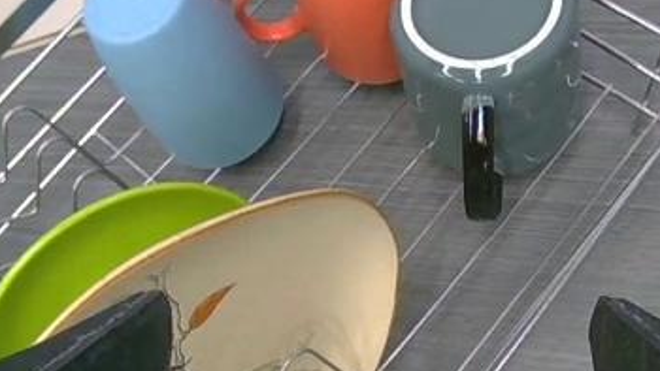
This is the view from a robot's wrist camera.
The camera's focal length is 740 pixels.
If only the gripper can move, must it move right to line up with the beige plate at (281, 275)?
Options: Yes | No

No

To bring the beige plate at (281, 275) to the green plate at (110, 232), is the motion to the right or to the left in the image?
Options: left | right

left

From the camera's view, does the light blue mug at (197, 81) sit left or right of the gripper?
Options: left | right

left

With respect to the light blue mug at (197, 81), does the green plate at (110, 232) appear down or up in the frame?
Options: down | up

down

Would the fingertips end up beyond the green plate at (110, 232) if the gripper moved forward exactly 7.8 cm?
Options: Yes | No

No

To head to the light blue mug at (197, 81), should the beige plate at (281, 275) move down or up in the image?
Options: up | down

up

